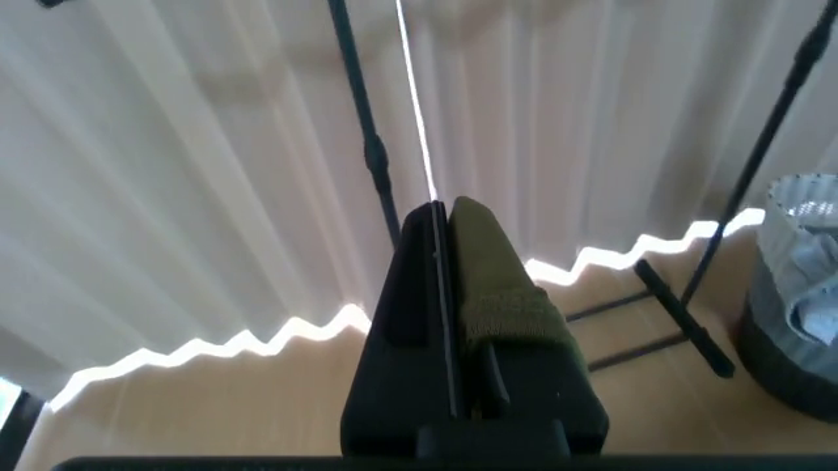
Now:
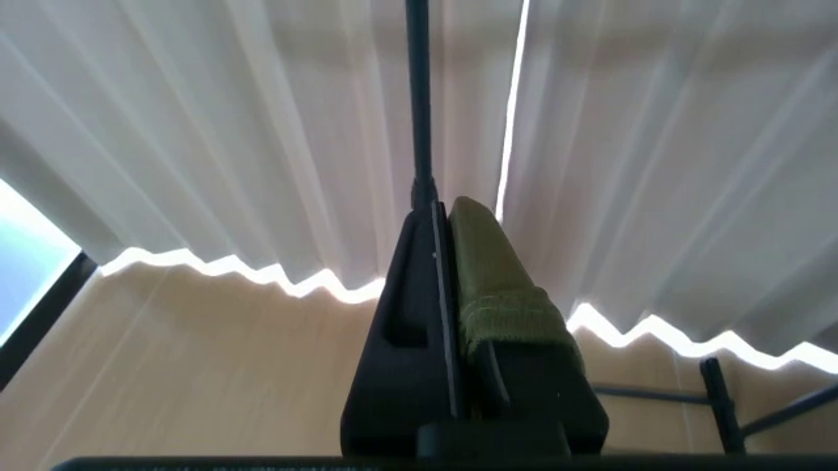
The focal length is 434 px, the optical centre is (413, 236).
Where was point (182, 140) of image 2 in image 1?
[122, 222]
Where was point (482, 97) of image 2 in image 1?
[388, 91]
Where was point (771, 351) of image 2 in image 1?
[677, 236]
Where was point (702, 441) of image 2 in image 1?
[660, 324]
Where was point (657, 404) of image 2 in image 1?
[617, 313]
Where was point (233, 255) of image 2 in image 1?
[196, 338]
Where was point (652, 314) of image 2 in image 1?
[584, 246]
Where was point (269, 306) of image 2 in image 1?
[244, 375]
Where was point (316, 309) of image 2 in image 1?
[294, 359]
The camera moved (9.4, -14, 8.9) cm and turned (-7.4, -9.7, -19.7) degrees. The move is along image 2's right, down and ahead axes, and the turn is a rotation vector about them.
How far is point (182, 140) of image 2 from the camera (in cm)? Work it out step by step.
Match in image 1: (122, 222)
Lens distortion: small
With the camera's turn undone = (122, 222) rotated by (7.4, 9.7, 19.7) degrees = (240, 90)
Parallax in x = 240 - 182 = 58 px
Pixels from centre = 240 - 413 = -173 px
Depth = (focal length · move right - pixels from centre · move ahead) / parallax = (434 · 9.4 - (-173) · 8.9) / 58 = (4079.6 - (-1539.7)) / 58 = 5619.3 / 58 = 96.9 cm
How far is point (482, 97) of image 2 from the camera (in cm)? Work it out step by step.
Match in image 1: (388, 91)
Lens distortion: small
With the camera's turn undone = (388, 91) rotated by (7.4, 9.7, 19.7) degrees = (525, 37)
Parallax in y = 37 - 97 = -60 px
Pixels from centre = 37 - 236 = -199 px
Depth = (focal length · move down - pixels from centre · move ahead) / parallax = (434 · (-14) - (-199) · 8.9) / (-60) = (-6076 - (-1771.1)) / (-60) = -4304.9 / (-60) = 71.7 cm
